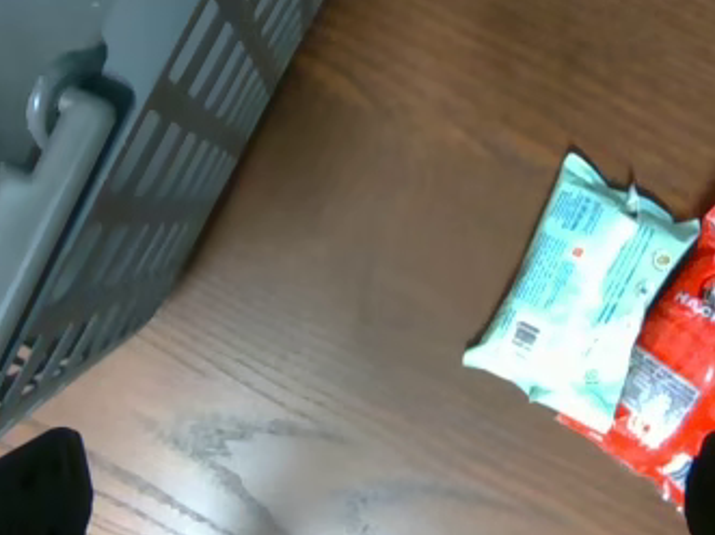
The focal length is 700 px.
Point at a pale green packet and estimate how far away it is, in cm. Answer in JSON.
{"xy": [610, 242], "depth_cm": 37.9}
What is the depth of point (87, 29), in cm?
38.9
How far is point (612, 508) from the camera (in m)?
0.401
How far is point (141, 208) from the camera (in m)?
0.232
